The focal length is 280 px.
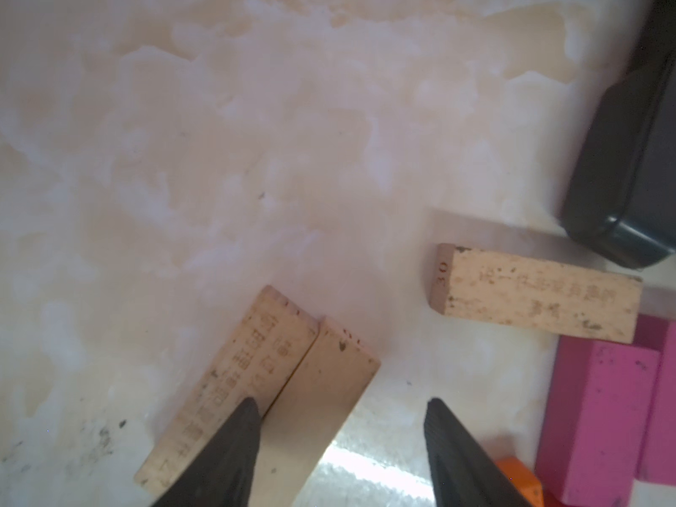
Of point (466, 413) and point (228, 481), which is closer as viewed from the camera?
point (228, 481)

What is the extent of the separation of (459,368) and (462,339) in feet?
0.038

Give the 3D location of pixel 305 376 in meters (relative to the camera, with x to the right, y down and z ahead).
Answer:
(-0.012, 0.041, 0.101)

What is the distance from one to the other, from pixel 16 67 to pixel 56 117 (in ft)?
0.068

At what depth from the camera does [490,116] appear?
11.3cm

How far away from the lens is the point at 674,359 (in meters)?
0.106

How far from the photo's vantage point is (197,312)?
0.111 meters

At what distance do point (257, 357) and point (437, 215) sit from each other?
8.5cm

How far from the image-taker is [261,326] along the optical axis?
9.9 cm

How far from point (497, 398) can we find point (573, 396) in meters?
0.027

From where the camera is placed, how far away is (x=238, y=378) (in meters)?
0.099

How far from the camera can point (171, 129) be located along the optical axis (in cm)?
10.8

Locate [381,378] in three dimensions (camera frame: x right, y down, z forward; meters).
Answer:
(0.018, 0.048, 0.116)

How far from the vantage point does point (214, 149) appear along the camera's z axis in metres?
0.109

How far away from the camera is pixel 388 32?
11.0 centimetres

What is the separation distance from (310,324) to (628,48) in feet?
0.541

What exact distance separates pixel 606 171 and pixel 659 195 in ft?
0.052

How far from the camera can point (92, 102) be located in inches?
4.17

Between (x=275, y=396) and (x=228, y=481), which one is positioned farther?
(x=275, y=396)

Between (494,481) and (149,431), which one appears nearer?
(494,481)

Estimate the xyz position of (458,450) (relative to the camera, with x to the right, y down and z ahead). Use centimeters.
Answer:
(3.0, 4.5, 7.0)
